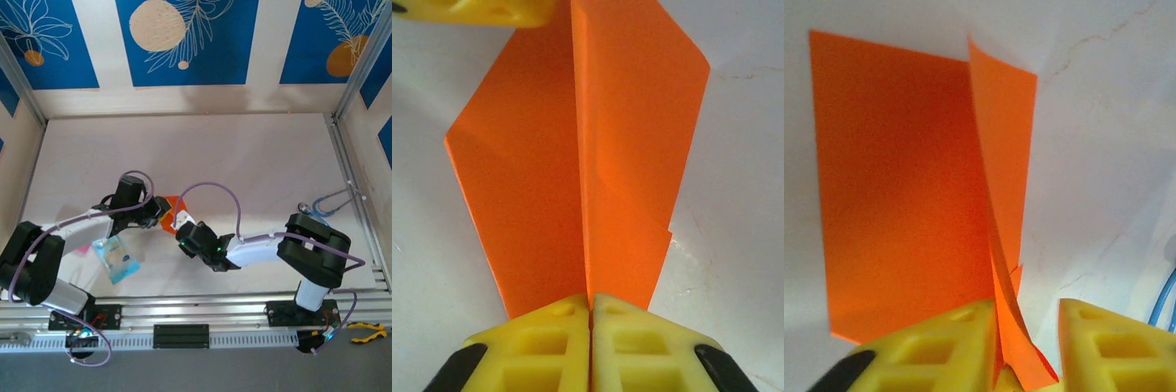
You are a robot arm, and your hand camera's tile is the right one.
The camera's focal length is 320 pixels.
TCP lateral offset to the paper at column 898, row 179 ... Left 47 millimetres
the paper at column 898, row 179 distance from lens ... 118 millimetres
